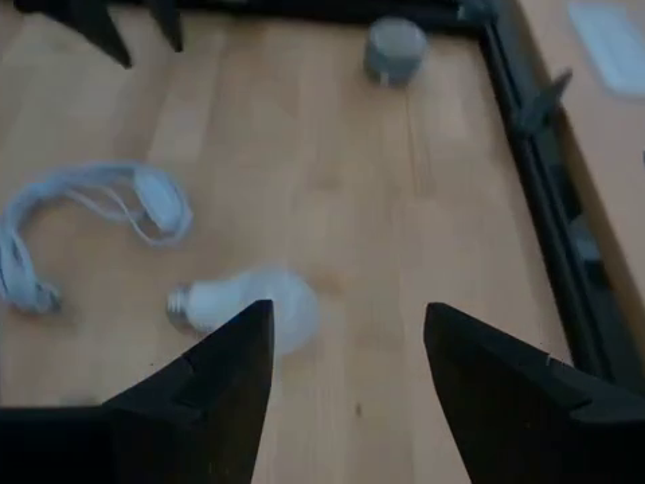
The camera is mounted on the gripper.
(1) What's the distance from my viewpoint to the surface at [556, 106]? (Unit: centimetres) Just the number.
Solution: 46.3
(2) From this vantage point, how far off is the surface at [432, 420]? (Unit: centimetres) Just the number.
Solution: 29.2
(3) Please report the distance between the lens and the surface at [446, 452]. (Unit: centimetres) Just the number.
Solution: 28.3
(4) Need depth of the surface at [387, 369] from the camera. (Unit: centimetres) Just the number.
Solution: 30.7
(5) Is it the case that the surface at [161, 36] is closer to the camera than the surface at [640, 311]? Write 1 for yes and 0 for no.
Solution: 0
